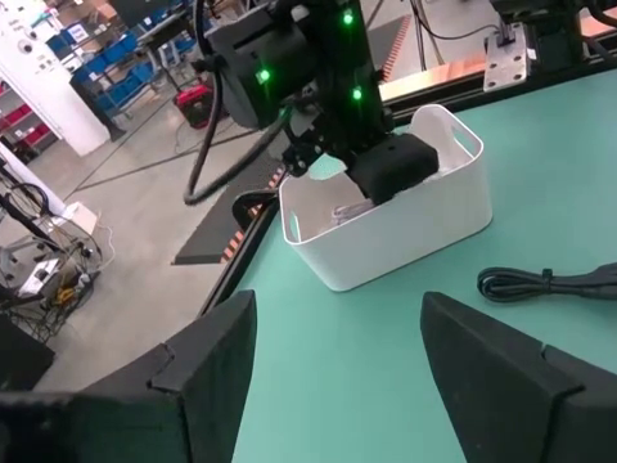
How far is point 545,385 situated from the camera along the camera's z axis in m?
0.061

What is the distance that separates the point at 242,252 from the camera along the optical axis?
0.544 metres

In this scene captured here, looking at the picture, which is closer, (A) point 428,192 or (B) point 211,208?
(A) point 428,192

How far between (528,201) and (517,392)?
372 millimetres

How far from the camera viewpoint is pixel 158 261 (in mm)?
2544

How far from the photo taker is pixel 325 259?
389 millimetres

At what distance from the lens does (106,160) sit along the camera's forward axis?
4997 mm

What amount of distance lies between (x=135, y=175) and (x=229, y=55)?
4.122 meters

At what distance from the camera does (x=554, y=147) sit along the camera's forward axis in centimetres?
42.7

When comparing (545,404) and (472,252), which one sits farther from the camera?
(472,252)

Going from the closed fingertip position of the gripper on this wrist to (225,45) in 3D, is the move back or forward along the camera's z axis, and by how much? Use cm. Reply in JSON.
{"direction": "forward", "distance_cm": 17.8}

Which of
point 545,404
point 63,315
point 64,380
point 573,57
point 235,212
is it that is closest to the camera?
point 545,404

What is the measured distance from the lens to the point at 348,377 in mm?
356

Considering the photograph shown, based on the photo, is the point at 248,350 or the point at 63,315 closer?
the point at 248,350

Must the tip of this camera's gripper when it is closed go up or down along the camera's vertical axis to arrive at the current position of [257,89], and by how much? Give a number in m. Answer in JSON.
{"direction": "up", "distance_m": 0.121}

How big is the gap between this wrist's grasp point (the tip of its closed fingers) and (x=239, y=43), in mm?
245

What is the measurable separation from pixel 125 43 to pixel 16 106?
155.2 centimetres

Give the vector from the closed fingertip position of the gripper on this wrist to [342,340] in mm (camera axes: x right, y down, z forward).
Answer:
(23, 81, 276)

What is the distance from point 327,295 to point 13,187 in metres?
3.129

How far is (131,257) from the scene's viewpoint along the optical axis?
277.4 cm

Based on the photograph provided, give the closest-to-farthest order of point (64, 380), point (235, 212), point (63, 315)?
point (235, 212) → point (64, 380) → point (63, 315)

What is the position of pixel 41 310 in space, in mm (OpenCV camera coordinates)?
(-1764, 523, 2700)

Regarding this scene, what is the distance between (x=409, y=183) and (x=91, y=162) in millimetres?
5663

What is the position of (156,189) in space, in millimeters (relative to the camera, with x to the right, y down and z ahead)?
(-1279, -350, 3473)

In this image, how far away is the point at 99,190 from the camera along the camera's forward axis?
4224mm

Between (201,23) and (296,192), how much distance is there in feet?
0.710

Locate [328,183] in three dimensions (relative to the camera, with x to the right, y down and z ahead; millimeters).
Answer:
(23, -57, 493)
